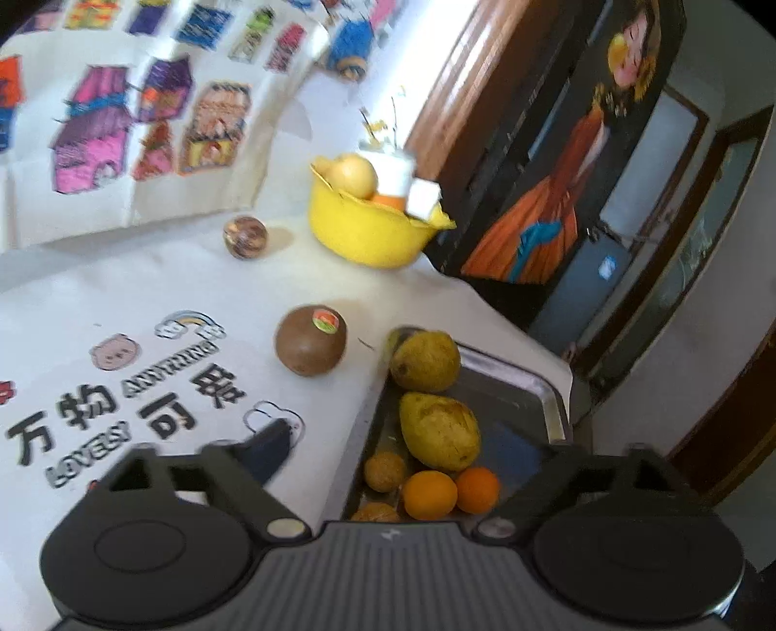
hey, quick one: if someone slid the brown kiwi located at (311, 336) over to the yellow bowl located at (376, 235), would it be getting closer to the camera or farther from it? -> farther
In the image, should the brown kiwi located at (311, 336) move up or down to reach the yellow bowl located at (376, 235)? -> up
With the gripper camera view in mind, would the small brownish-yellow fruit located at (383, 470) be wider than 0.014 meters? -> Yes.
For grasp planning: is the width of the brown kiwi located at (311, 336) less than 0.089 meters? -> Yes.
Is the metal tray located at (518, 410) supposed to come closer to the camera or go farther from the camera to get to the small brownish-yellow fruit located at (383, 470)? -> closer
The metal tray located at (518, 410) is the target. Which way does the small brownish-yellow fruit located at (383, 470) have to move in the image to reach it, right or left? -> right
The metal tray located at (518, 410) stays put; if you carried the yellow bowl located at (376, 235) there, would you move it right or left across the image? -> right
